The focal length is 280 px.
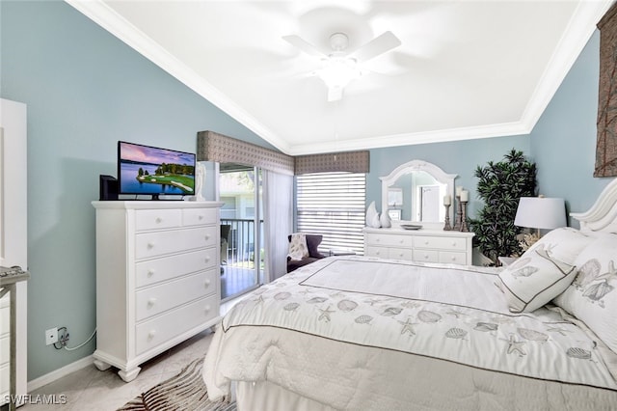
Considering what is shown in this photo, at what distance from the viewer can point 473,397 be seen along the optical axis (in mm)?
1035

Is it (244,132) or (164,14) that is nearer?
(164,14)

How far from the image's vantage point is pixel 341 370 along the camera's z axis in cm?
125

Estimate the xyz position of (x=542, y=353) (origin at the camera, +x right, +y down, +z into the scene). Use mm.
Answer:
(875, 554, 1034)

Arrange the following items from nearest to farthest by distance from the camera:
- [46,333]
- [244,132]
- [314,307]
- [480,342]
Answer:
[480,342], [314,307], [46,333], [244,132]

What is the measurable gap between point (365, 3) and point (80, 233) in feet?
9.71

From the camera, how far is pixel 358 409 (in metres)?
1.20

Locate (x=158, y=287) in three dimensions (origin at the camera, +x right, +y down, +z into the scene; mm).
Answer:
(-1248, 678, 2301)

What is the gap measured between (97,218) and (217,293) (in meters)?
1.29

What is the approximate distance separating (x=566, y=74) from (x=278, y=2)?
251 centimetres

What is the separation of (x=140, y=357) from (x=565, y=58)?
4.22m

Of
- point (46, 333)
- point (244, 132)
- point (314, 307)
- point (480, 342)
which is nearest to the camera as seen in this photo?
point (480, 342)

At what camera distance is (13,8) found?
1958 mm

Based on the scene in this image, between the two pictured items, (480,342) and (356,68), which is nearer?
(480,342)

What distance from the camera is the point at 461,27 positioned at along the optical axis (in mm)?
2244

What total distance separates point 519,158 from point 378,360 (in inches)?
141

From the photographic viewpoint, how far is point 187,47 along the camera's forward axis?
9.04 feet

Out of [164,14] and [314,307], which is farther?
[164,14]

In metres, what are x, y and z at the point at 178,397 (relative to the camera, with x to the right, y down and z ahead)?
(-0.91, 1.34, 1.94)

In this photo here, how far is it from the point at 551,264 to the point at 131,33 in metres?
3.67

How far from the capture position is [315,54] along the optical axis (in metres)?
2.16

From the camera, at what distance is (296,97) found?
11.5 ft

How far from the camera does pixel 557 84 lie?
256cm
